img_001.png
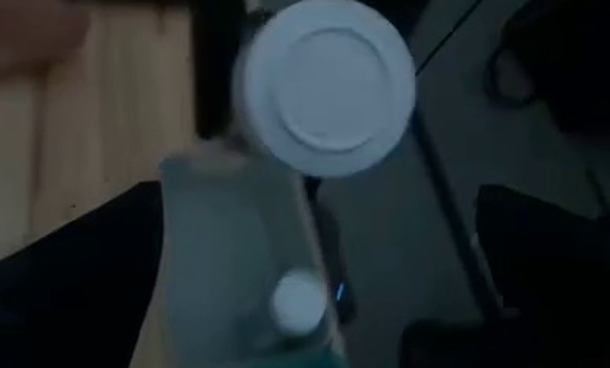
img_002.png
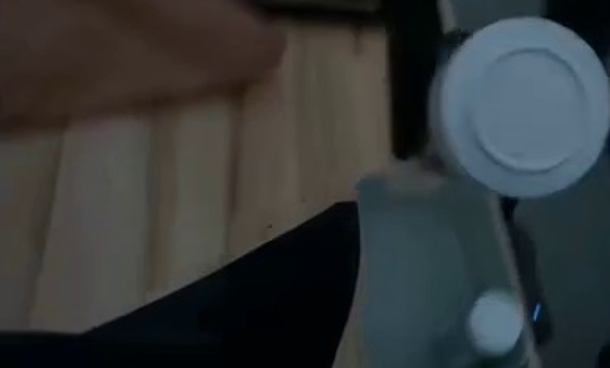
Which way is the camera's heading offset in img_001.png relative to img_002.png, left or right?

Right.

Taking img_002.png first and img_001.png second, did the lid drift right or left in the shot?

Left.

